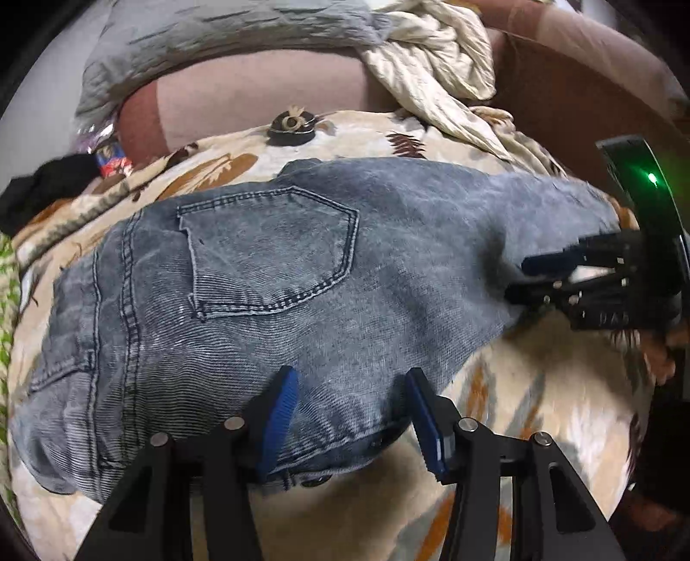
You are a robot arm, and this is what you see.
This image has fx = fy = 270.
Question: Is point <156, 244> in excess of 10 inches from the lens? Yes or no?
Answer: no

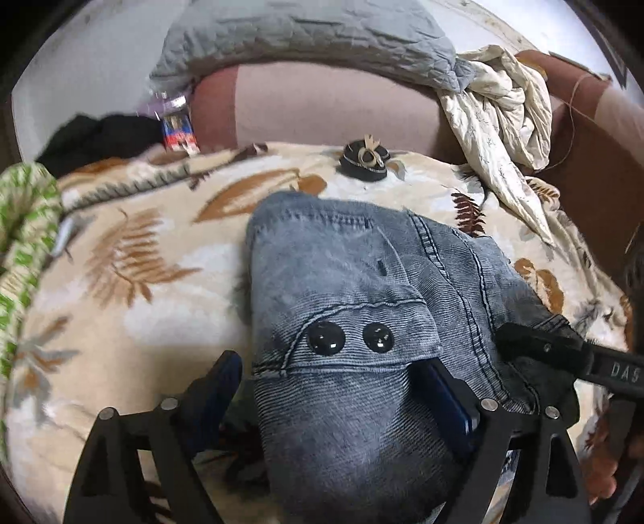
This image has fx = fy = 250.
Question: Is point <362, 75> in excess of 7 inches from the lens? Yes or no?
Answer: yes

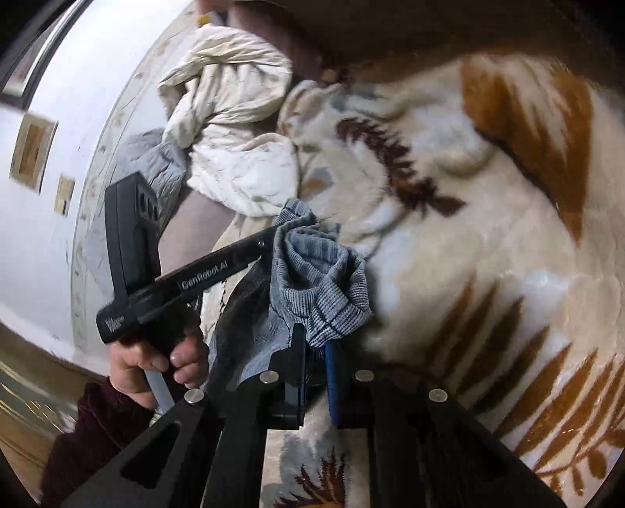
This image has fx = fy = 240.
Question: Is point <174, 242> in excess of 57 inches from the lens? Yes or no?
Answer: no

